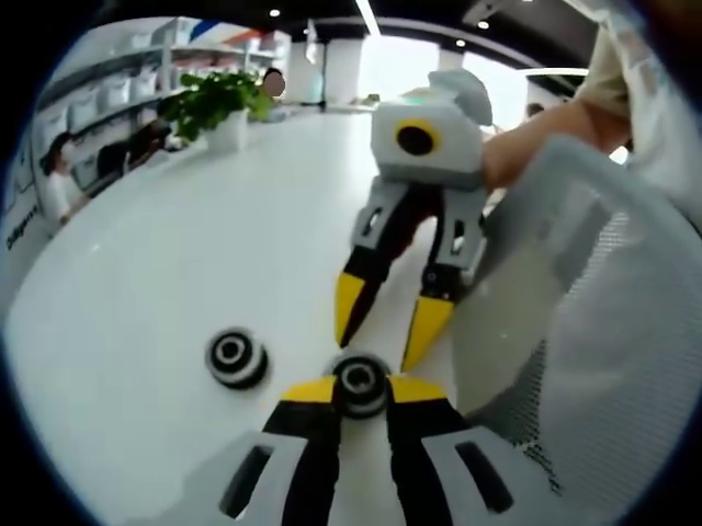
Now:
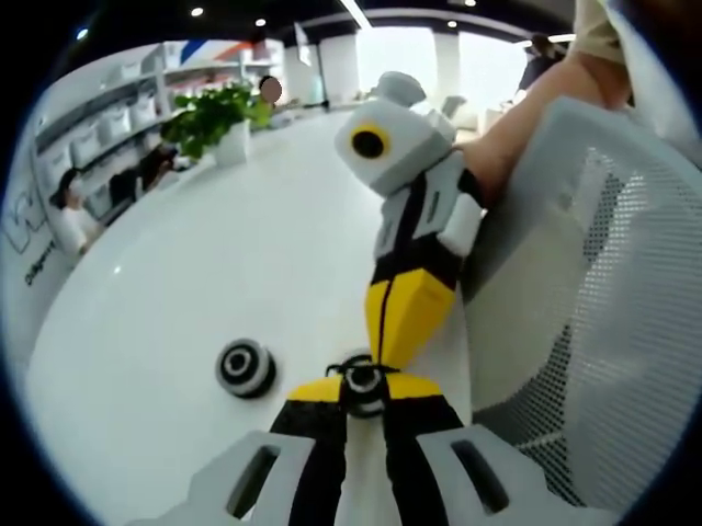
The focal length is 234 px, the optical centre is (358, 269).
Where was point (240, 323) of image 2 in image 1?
[227, 311]
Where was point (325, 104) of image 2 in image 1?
[321, 104]
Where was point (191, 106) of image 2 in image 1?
[194, 87]
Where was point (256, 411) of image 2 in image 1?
[247, 403]
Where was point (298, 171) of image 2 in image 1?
[293, 167]
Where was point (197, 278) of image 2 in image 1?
[185, 262]
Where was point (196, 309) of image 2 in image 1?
[183, 293]
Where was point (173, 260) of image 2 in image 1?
[160, 240]
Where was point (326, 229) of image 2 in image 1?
[320, 227]
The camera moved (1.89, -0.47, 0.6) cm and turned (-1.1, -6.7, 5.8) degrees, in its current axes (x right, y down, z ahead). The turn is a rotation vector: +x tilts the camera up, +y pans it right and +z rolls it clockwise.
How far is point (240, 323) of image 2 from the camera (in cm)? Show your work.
In image 1: (227, 311)
Lens distortion: too large to triangulate
Depth ≈ 18.0 cm
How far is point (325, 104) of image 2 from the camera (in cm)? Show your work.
In image 1: (321, 104)
Lens distortion: too large to triangulate
Depth ≈ 163.1 cm
